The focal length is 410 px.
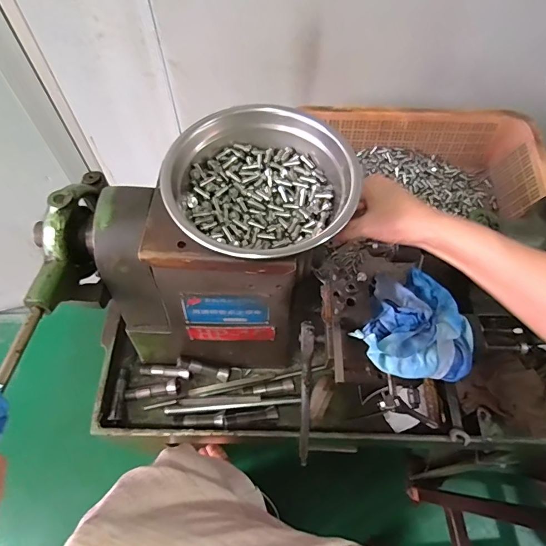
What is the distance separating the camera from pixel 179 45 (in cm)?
70.7

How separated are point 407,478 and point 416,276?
35.44 inches

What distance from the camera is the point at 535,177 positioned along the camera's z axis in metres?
0.660

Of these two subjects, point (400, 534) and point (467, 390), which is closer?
point (467, 390)

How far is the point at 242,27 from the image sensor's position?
69.9 centimetres

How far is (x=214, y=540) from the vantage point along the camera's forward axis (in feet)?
1.113

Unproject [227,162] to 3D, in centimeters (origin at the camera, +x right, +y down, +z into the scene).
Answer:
(-4.5, -11.0, 41.0)

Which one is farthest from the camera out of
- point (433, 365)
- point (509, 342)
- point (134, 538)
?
point (509, 342)

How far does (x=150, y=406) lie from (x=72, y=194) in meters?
0.323

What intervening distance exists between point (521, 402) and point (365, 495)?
2.436 ft

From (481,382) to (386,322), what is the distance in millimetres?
232

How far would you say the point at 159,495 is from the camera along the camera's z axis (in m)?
0.388

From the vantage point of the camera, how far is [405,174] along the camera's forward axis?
2.325ft

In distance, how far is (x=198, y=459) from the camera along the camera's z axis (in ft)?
1.513

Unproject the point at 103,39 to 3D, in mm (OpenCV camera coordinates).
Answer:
(-287, -396, 699)

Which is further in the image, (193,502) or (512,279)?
(193,502)

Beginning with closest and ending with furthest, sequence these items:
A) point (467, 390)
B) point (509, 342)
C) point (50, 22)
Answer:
point (509, 342) → point (467, 390) → point (50, 22)

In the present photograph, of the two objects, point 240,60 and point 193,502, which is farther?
point 240,60

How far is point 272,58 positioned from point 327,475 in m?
1.032

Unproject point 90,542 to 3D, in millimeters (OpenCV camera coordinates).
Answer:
(-145, 215, 328)

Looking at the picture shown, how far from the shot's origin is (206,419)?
57.3 cm

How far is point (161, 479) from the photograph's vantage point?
41.0 cm

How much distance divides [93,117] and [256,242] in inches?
25.71
